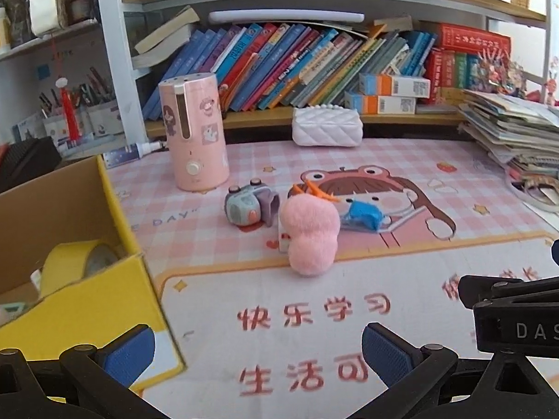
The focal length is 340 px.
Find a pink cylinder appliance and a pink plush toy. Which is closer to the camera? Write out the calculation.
Pink cylinder appliance: at (190, 100), depth ≈ 41.4 cm
Pink plush toy: at (310, 218), depth ≈ 31.0 cm
Compare the depths: 31.0 < 41.4
Closer to the camera: pink plush toy
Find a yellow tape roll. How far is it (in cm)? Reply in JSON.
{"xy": [69, 262], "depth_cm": 24.3}
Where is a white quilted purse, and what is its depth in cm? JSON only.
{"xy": [318, 125], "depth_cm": 56.1}
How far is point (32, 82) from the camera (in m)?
0.764
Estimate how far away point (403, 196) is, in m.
0.443
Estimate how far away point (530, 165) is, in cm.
45.6
